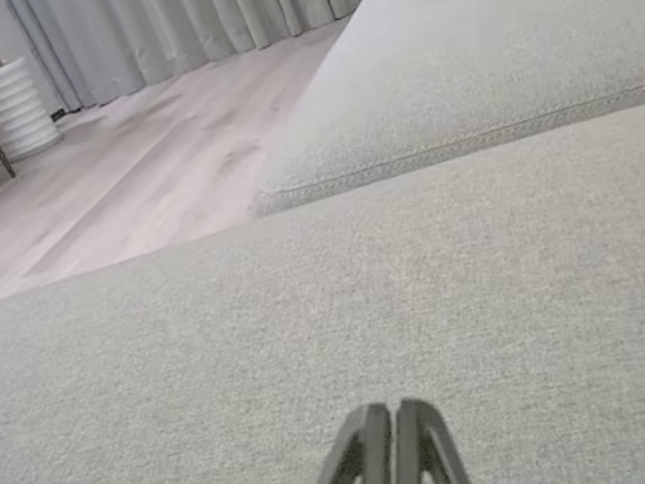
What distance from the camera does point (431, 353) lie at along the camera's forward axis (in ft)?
0.86

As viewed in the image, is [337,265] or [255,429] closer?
[255,429]

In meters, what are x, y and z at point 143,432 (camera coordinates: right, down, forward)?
(-0.069, 0.073, 0.289)

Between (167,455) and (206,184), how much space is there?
1.82 metres

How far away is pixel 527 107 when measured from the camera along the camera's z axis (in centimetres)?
61.0

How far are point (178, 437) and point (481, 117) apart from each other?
0.43 metres

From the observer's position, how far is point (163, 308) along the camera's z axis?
386mm

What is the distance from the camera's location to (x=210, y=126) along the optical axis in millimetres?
2671

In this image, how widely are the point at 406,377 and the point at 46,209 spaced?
242.2 cm

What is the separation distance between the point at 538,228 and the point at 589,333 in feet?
0.27

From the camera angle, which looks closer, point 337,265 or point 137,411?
point 137,411

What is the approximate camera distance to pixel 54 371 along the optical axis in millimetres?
369

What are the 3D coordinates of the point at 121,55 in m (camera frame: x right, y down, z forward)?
(-0.984, -0.902, 4.025)

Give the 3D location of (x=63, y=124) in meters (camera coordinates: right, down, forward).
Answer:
(-1.257, -0.554, 3.939)

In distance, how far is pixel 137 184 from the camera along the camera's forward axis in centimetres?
233.5

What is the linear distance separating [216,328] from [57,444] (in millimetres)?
82

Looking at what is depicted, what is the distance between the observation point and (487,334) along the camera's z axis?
0.26 m

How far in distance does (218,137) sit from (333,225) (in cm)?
213.3

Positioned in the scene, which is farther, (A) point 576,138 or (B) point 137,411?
(A) point 576,138

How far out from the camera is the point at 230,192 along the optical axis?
1929 millimetres

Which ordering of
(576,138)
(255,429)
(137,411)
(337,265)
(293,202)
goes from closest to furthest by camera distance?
(255,429) → (137,411) → (337,265) → (576,138) → (293,202)

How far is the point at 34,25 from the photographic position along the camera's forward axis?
4.04 metres

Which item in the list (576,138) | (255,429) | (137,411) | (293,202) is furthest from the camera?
(293,202)
